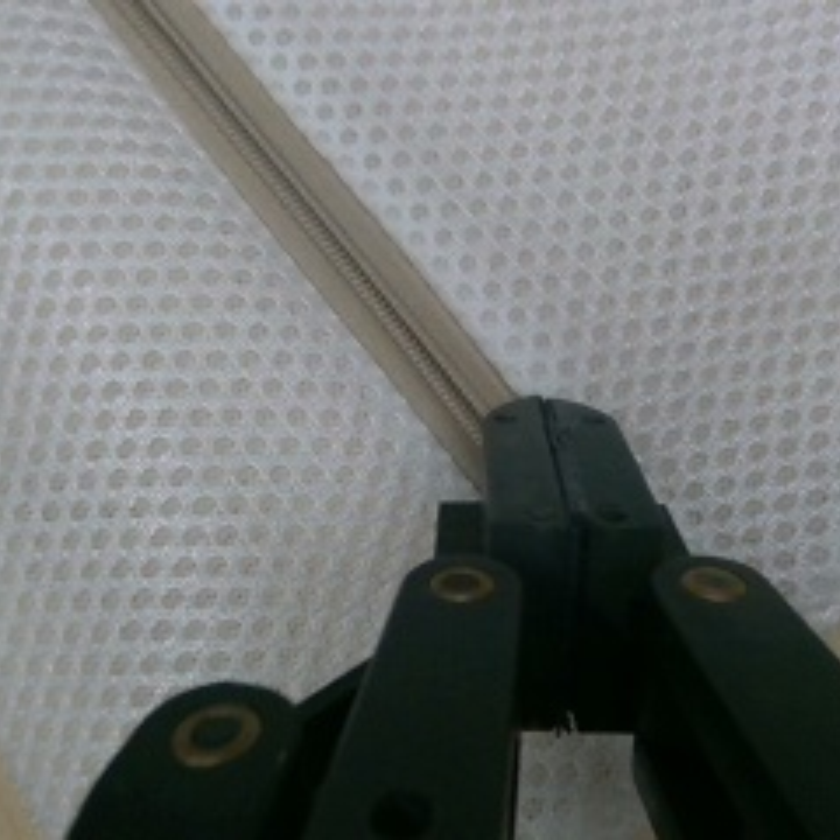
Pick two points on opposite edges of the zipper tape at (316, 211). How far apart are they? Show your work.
True size ≈ 1.2 cm
Edge pixels: (284, 245), (352, 190)
Apparent size = √((352 - 284)² + (245 - 190)²) = 87 px
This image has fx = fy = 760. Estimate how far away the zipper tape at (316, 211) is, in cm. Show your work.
Distance from the camera = focal length × true size / apparent size = 760 × 1.2 / 87 = 10.5 cm
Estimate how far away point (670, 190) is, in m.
0.102
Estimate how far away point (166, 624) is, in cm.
9.5
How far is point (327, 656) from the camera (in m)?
0.094
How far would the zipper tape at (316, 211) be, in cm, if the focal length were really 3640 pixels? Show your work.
Distance from the camera = focal length × true size / apparent size = 3640 × 1.2 / 87 = 50.2 cm
